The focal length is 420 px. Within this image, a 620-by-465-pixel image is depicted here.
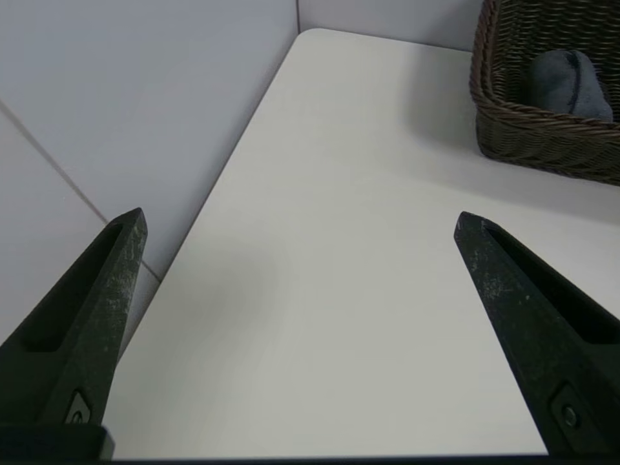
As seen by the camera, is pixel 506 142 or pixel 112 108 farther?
pixel 506 142

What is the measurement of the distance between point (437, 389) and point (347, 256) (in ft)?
0.46

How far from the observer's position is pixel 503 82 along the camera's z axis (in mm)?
498

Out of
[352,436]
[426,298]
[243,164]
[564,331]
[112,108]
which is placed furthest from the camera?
[243,164]

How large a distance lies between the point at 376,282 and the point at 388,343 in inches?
2.24

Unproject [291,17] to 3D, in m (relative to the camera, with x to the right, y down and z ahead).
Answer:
(-0.025, -0.287, 0.555)

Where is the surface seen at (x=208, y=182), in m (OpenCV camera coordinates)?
(-0.117, -0.057, 0.471)

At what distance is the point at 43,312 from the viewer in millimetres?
76

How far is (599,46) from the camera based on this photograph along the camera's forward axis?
0.47 meters

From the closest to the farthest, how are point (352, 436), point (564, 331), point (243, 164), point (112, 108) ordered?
point (564, 331)
point (112, 108)
point (352, 436)
point (243, 164)

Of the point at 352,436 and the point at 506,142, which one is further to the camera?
the point at 506,142

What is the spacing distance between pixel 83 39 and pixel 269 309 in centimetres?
25.8

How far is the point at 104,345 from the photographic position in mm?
83

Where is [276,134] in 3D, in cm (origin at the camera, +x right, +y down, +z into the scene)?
(-4.1, -11.6, 49.1)

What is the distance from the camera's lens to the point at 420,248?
0.41m

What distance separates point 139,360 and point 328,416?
0.575 ft

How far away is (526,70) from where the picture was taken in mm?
505

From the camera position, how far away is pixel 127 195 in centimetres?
33.1

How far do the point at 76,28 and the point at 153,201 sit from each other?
162 millimetres

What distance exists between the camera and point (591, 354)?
7.6 centimetres

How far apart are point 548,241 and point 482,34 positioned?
202 mm

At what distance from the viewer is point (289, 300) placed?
1.277 feet

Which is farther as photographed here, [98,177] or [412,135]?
[412,135]
